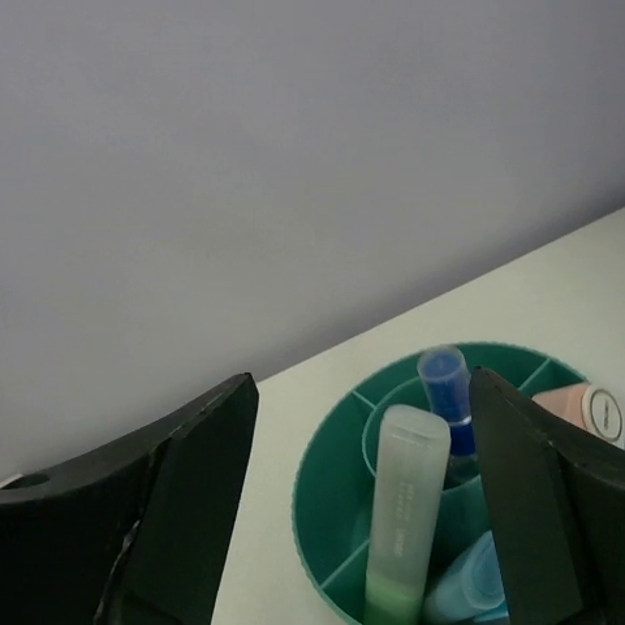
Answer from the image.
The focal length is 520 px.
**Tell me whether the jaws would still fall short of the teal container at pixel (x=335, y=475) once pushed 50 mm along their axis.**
no

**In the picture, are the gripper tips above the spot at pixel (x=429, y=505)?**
yes

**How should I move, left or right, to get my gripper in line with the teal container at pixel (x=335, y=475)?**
left

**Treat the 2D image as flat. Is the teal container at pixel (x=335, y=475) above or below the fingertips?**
below

